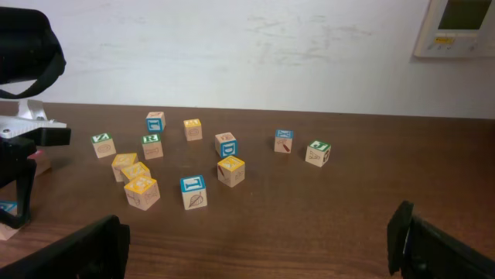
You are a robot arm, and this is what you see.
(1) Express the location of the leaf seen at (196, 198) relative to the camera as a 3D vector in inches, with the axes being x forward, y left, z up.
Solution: (13.0, 2.5, -3.1)
